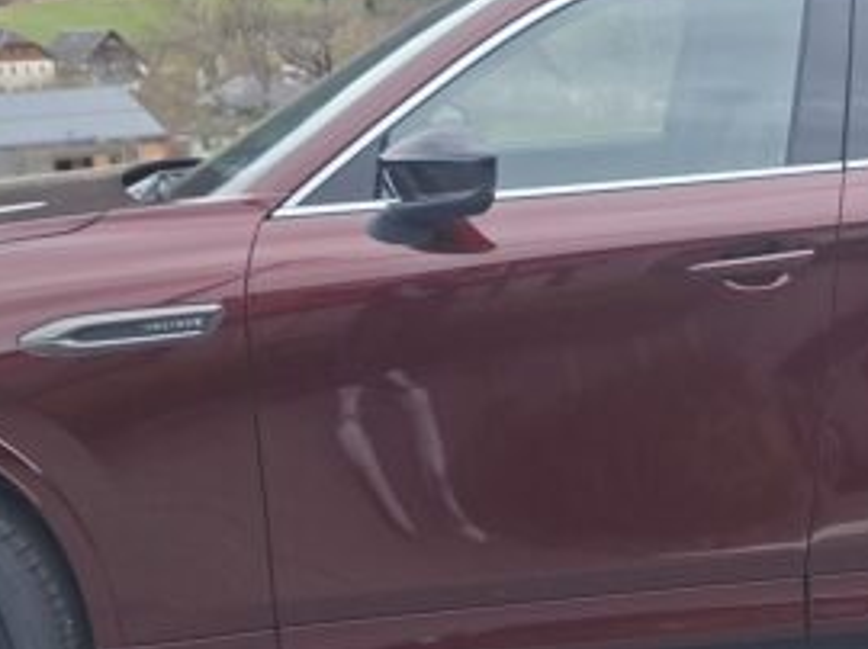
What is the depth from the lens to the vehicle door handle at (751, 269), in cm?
308.2
